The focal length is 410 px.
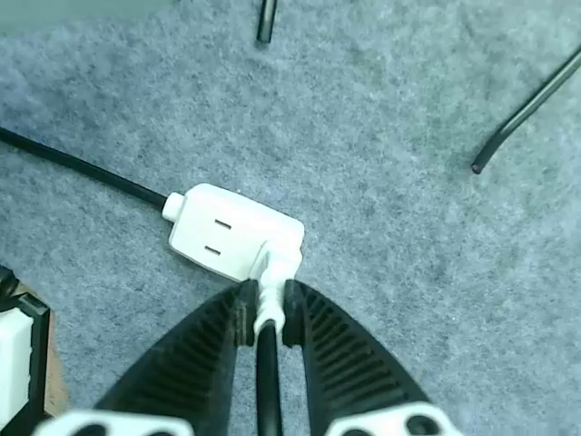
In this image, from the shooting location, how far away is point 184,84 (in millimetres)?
162

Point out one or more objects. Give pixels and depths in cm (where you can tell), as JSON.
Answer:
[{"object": "white two-prong plug", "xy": [274, 265]}, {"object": "white outlet socket", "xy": [228, 234], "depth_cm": 15.9}]

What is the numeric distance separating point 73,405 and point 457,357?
18.8 centimetres

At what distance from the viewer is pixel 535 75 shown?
0.161 metres

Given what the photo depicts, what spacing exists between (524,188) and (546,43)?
0.057 m

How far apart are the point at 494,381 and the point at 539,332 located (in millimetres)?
31

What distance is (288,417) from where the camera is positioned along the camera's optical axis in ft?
0.665

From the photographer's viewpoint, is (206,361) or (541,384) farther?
(541,384)

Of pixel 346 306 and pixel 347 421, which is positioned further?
pixel 346 306

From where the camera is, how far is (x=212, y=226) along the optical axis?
15.8 centimetres

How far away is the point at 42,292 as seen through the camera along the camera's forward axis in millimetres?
186

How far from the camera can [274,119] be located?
0.165 m

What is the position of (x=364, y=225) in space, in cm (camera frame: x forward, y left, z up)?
(17.7, -2.8, -0.3)

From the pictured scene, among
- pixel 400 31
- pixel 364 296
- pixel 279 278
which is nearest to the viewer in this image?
pixel 279 278

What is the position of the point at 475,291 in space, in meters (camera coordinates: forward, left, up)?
(0.184, -0.079, -0.033)

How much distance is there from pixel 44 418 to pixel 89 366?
0.134 feet

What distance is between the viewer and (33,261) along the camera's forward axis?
0.182 m

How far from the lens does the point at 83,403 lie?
0.663ft
